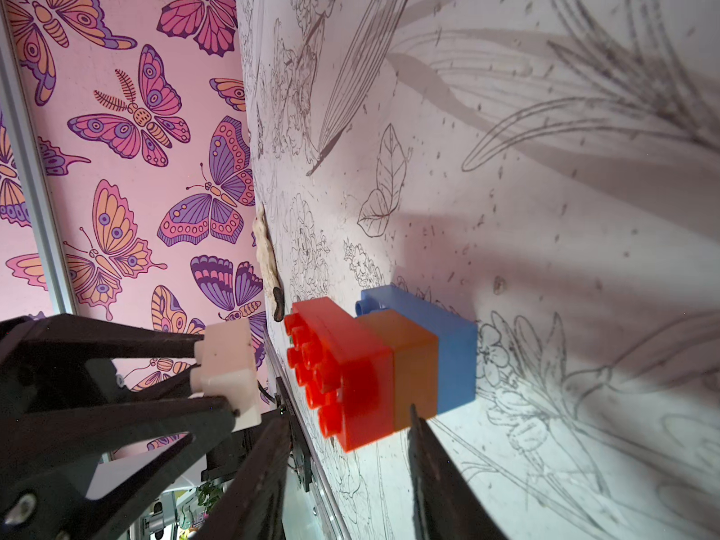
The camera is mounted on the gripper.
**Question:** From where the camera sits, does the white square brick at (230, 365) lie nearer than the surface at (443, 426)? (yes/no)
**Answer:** Yes

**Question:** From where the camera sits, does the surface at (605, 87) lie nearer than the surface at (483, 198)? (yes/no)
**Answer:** Yes

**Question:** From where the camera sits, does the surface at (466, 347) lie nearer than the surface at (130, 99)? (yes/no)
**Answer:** Yes

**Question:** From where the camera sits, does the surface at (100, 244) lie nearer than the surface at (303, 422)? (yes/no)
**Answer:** No

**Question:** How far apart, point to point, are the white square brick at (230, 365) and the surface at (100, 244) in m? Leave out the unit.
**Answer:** 0.683

